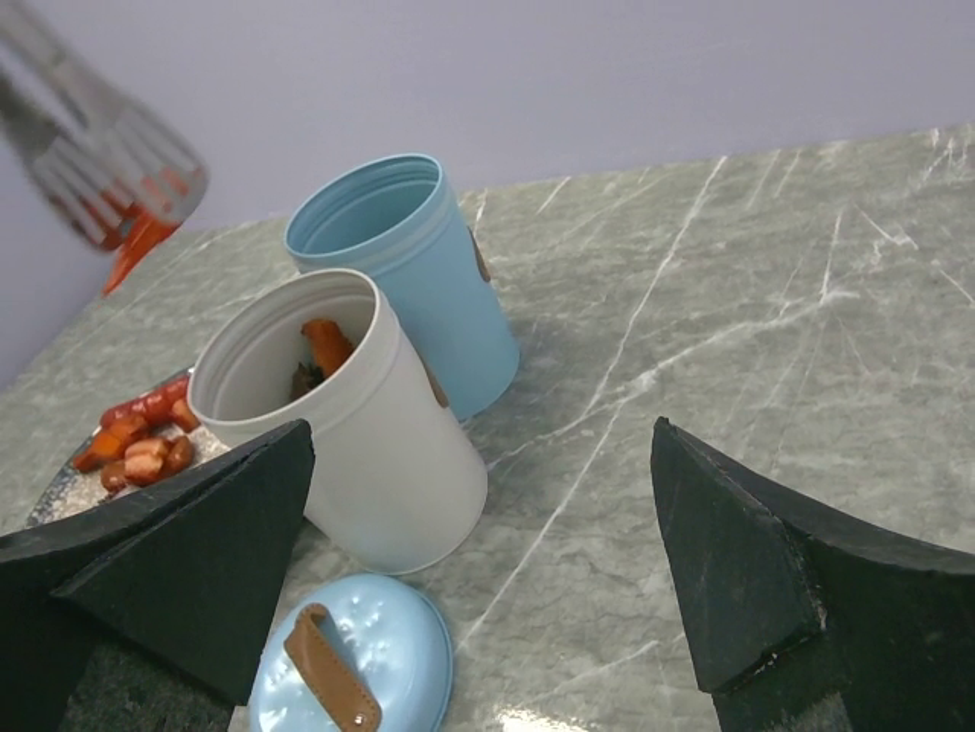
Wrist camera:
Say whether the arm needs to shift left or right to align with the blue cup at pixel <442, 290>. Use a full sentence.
With respect to the fingers, the blue cup at pixel <442, 290> is located on the left.

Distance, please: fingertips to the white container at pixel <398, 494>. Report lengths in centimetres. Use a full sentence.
The separation between the fingertips and the white container at pixel <398, 494> measures 18.0 centimetres.

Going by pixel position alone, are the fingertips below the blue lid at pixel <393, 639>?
No.

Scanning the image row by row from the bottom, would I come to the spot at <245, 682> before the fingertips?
Yes.

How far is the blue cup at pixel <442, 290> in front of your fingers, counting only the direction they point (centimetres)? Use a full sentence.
Ignoring sideways offset, the blue cup at pixel <442, 290> is ahead of the fingertips along the approach axis by 18.6 centimetres.

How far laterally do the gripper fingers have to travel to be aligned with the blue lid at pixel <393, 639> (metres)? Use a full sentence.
The left/right displacement of the blue lid at pixel <393, 639> relative to the tool tip is 0.048 metres left.

